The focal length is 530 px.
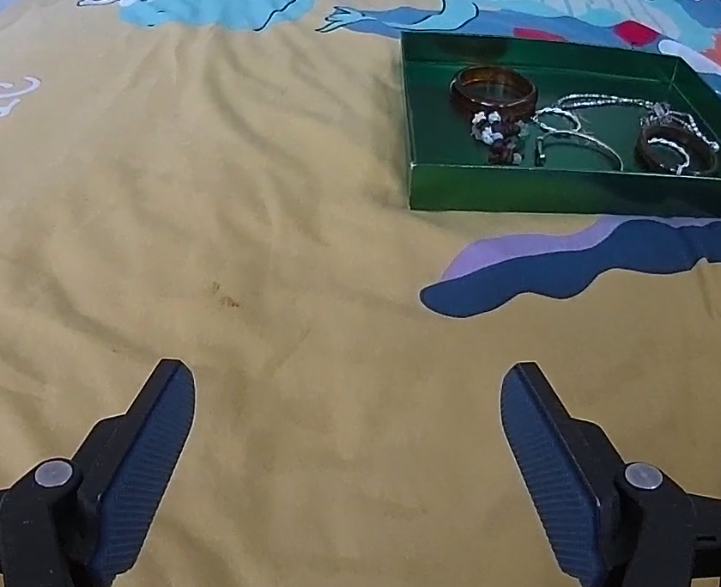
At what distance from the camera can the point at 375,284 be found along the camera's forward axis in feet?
0.956

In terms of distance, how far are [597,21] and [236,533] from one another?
64.8 centimetres

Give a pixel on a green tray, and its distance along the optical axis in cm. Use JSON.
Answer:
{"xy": [593, 192], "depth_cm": 31.0}

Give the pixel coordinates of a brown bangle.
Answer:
[493,88]

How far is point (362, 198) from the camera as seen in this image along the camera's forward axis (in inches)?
13.26

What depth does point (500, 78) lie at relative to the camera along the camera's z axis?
43.2 cm

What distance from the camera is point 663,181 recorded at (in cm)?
30.1

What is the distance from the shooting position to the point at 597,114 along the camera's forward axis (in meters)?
0.407

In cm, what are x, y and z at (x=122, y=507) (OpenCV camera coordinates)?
(-3.7, 3.5, 7.3)

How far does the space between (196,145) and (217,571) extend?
0.990 feet

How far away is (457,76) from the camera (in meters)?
0.420

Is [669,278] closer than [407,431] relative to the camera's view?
No

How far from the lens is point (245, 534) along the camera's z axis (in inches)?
7.77

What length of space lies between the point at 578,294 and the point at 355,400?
136 millimetres

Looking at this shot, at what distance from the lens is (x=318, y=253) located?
0.307 m

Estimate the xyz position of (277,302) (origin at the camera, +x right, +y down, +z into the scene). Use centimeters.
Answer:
(-4.4, 0.5, 28.1)

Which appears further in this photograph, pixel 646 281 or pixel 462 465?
pixel 646 281

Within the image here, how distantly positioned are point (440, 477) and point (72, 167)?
1.134 feet
